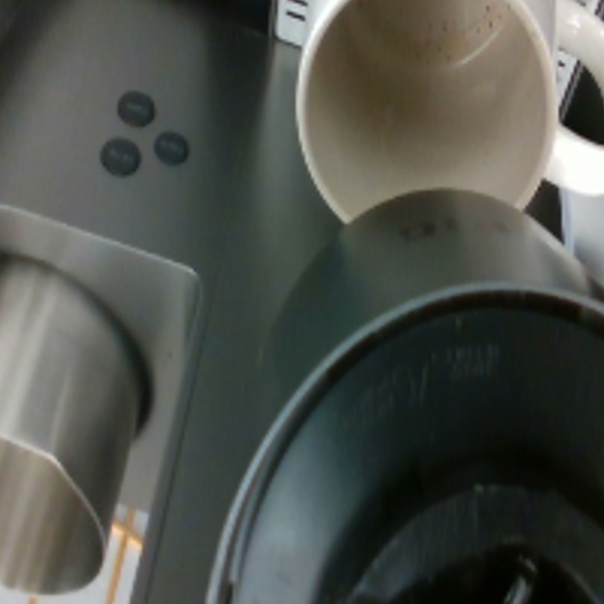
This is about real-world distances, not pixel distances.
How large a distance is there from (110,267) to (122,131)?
0.151 ft

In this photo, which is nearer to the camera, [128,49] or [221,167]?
[221,167]

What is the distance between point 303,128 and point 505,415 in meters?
0.163

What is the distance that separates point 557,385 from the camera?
137 mm

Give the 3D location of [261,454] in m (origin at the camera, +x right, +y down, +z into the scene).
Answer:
(-0.008, 0.019, 0.140)

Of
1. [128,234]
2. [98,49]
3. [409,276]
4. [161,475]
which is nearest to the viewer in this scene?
[409,276]

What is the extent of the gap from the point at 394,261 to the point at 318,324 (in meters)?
0.018

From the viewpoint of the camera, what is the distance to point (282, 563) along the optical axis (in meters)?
0.140

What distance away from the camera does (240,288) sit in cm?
30.0

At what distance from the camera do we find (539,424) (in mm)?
137

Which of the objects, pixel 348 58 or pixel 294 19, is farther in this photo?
pixel 294 19

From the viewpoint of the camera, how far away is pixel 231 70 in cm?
36.1

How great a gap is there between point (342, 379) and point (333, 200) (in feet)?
0.545

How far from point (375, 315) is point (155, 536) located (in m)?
0.138

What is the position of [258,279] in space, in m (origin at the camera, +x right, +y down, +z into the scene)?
(-0.018, -0.006, 0.303)

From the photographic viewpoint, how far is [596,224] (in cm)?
37.9

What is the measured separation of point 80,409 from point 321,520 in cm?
19.1

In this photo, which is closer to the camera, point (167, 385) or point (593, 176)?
point (593, 176)

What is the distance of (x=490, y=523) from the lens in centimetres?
13.1

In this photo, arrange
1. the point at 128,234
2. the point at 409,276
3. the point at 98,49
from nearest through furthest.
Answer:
the point at 409,276
the point at 128,234
the point at 98,49

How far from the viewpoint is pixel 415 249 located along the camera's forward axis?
0.511ft

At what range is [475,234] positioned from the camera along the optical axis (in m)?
0.157

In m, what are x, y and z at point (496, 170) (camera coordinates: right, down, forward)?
(0.080, -0.036, 0.302)
